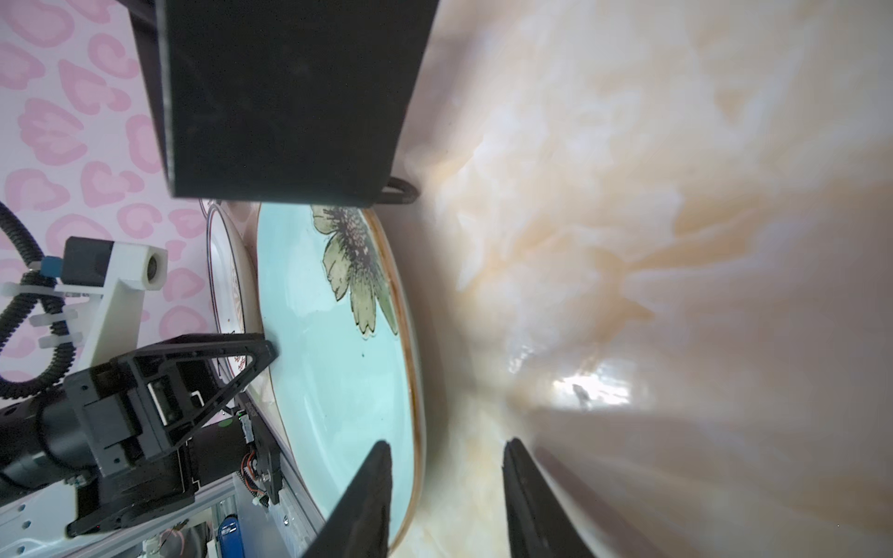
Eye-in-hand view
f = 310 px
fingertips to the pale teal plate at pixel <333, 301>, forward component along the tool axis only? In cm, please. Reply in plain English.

Roughly 9.0 centimeters.

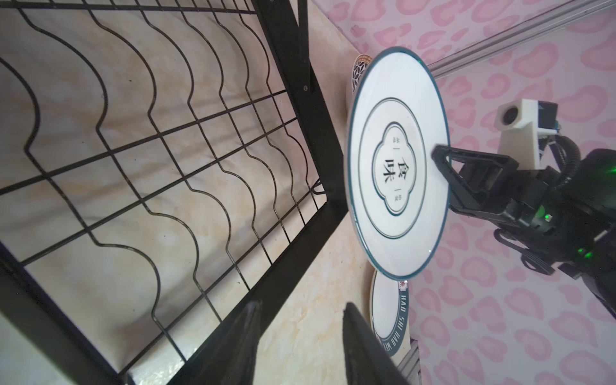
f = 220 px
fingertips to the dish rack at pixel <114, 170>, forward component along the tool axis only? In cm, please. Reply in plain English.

Roughly 8.7 centimeters.

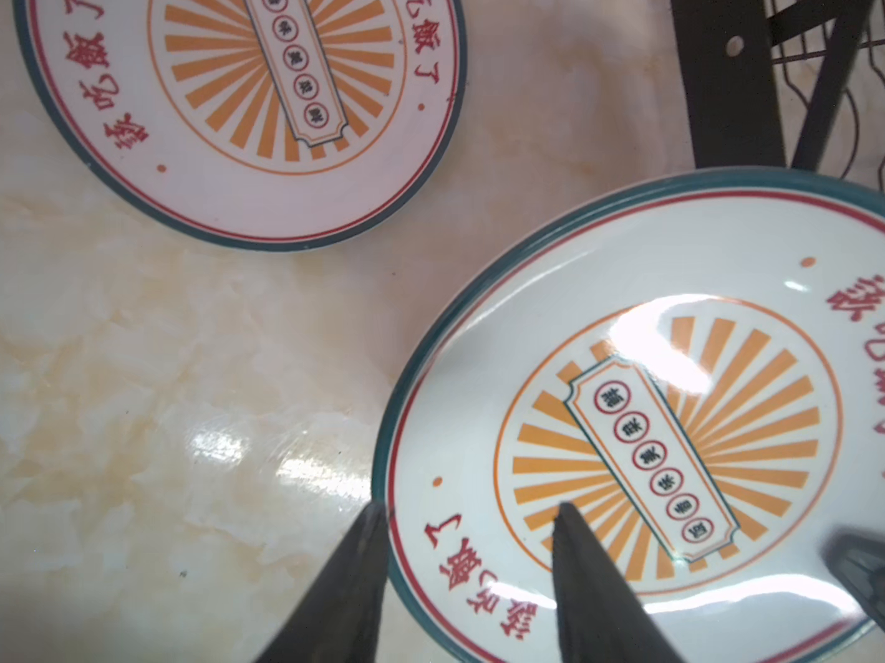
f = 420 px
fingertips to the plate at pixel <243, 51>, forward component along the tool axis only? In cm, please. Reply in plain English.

Roughly 15.5 centimeters.

